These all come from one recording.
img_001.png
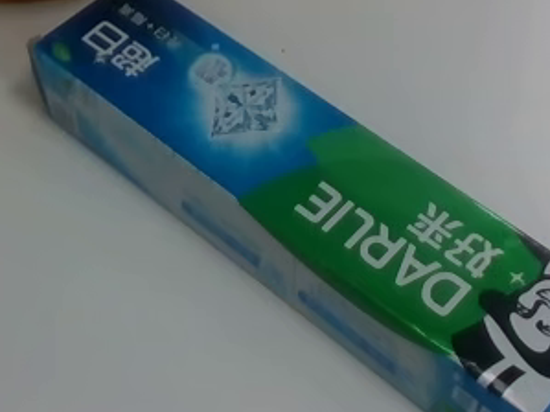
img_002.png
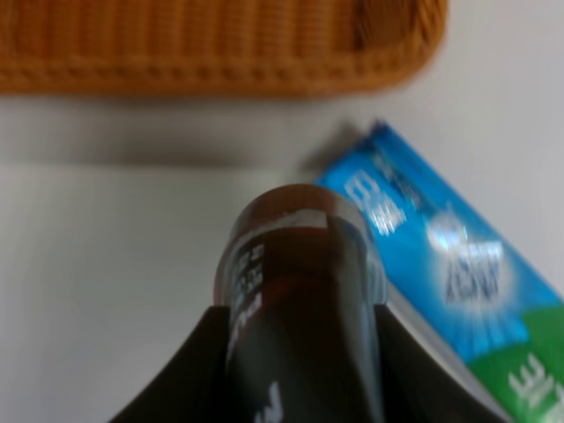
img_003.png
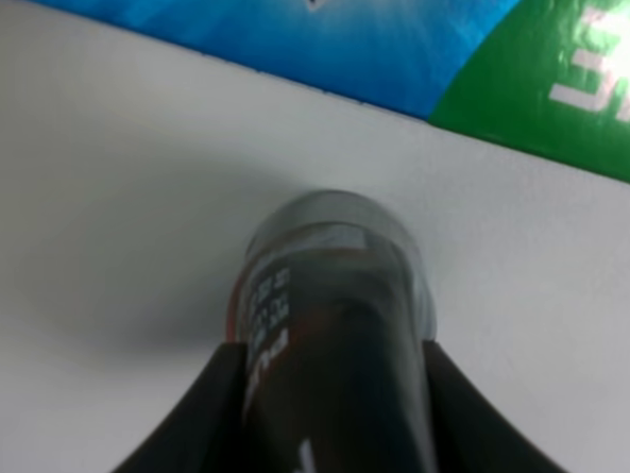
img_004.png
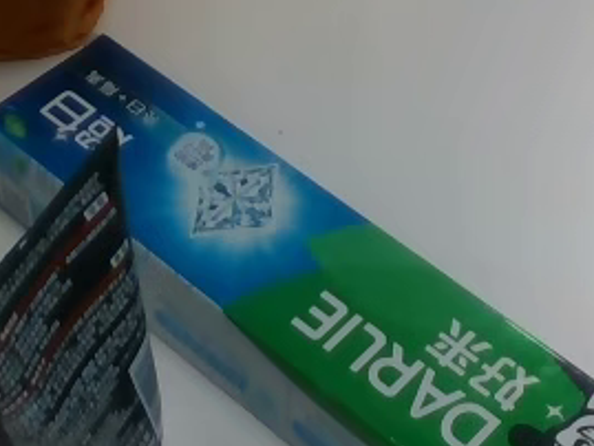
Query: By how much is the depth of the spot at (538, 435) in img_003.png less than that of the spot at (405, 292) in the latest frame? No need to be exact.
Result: 11 inches
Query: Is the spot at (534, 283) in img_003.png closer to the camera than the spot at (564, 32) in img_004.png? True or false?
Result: true
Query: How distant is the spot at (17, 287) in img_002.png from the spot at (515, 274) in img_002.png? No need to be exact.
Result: 11 inches
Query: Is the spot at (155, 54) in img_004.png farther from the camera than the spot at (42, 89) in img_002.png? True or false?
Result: true
